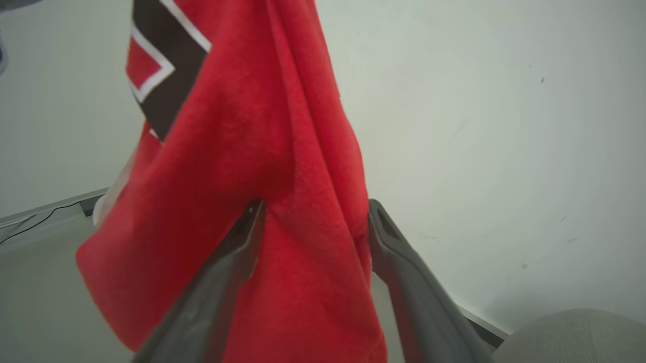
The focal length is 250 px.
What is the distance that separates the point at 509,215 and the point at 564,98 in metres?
0.221

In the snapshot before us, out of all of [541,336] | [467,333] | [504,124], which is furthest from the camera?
[504,124]

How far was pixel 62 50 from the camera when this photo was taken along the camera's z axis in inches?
20.37

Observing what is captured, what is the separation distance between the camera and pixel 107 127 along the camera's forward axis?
0.641 metres

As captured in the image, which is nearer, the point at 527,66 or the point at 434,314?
the point at 434,314

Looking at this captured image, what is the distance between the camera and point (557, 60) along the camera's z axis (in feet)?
1.170

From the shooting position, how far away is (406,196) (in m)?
0.591

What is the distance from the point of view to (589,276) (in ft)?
1.398

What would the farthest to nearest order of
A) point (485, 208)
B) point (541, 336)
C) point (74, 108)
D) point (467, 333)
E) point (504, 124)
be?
point (74, 108)
point (485, 208)
point (504, 124)
point (541, 336)
point (467, 333)

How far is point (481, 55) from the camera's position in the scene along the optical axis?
41.3cm

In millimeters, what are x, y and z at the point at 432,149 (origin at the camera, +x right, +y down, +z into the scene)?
(232, -111, 518)

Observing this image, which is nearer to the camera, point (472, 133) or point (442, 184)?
point (472, 133)

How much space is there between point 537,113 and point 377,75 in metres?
0.306

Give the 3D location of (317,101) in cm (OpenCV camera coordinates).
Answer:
(-0.2, -3.8, 9.3)

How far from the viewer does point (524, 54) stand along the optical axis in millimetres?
379

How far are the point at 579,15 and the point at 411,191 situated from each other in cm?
39.6

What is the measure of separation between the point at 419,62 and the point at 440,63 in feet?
0.134

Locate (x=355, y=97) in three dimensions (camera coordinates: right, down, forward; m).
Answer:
(0.075, -0.249, 0.578)

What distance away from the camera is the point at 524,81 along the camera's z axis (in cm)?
39.2

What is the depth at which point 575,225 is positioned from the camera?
0.415 meters

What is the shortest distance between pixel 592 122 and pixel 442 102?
0.234m

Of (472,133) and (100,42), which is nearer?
(472,133)

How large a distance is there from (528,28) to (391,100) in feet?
0.820
